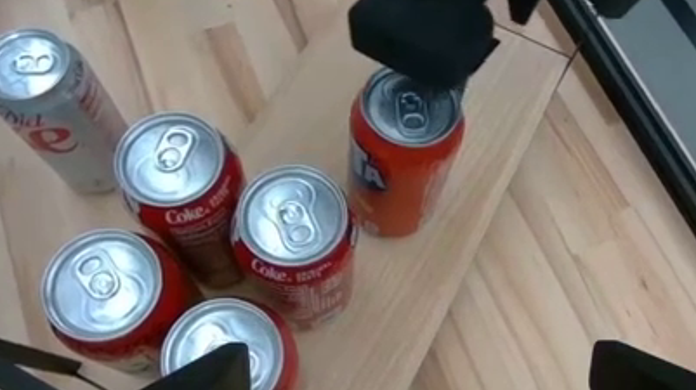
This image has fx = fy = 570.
How far must the end effector move forward until its tips are level with the orange Fanta can, in millimetres? 206 mm ahead.
In the wrist image, what vertical offset does the orange Fanta can have from the end effector's pointing axis, in millimetres? The orange Fanta can is 7 mm up.
